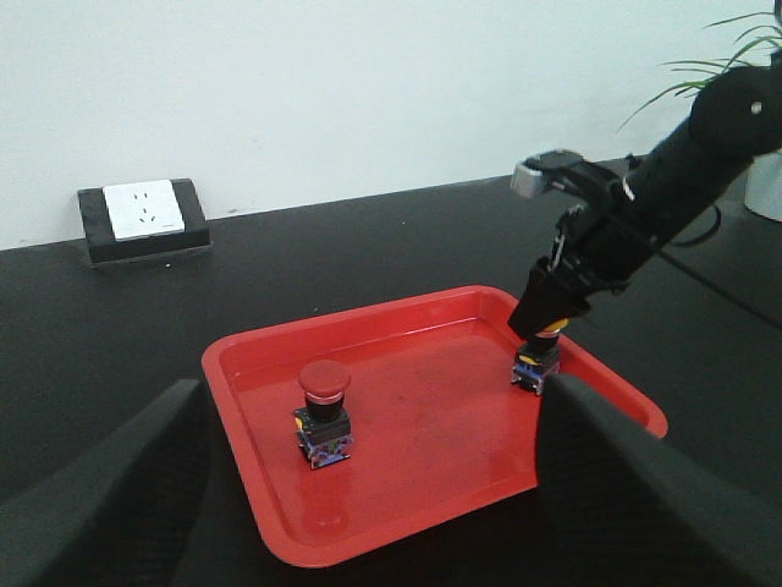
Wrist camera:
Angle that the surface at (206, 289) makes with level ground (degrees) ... 0
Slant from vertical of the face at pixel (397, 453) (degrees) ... 89
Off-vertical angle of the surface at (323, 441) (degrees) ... 2
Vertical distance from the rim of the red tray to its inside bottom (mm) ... 31
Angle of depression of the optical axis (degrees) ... 29
